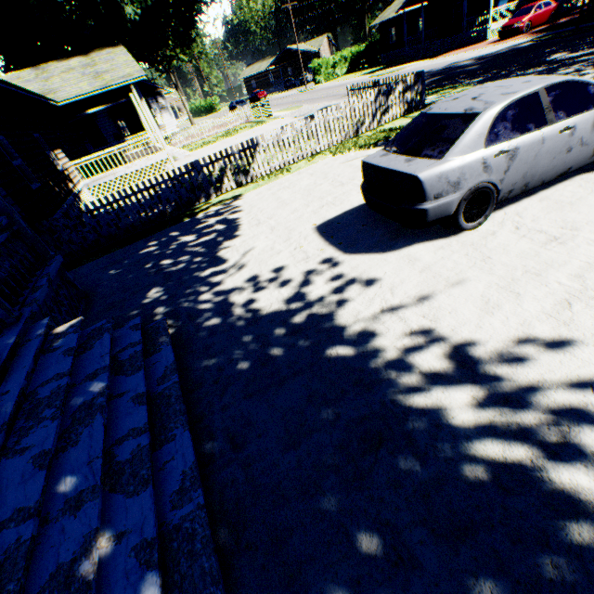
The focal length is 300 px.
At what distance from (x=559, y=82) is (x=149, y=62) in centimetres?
2886

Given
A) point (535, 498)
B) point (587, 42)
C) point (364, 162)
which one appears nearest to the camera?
point (535, 498)

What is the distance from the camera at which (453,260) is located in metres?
4.18

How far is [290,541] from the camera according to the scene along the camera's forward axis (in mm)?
2186

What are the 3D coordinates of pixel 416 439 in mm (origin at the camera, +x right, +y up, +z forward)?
(1002, -1196, 2494)

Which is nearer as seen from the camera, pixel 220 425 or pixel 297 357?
pixel 220 425

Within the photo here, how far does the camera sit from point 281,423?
2943 mm

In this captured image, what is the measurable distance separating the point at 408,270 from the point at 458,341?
4.69 feet

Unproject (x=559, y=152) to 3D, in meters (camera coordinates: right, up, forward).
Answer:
(3.85, 2.12, 4.36)

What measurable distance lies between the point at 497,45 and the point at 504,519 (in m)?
31.0

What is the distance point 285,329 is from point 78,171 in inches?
760

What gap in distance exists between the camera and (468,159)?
4.04 metres

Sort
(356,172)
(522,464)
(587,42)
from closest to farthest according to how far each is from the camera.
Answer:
(522,464)
(356,172)
(587,42)

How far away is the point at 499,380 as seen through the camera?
269cm

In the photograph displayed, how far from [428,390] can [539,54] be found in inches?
810

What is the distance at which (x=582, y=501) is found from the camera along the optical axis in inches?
76.0

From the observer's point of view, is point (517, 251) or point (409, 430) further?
point (517, 251)

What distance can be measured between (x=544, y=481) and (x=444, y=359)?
3.83 feet

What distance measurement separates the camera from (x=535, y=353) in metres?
2.80

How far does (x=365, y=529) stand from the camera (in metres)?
2.12

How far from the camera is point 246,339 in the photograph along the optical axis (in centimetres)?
407

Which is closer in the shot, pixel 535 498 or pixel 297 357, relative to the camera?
pixel 535 498

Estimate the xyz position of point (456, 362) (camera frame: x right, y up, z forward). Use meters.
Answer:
(1.58, -0.65, 2.95)
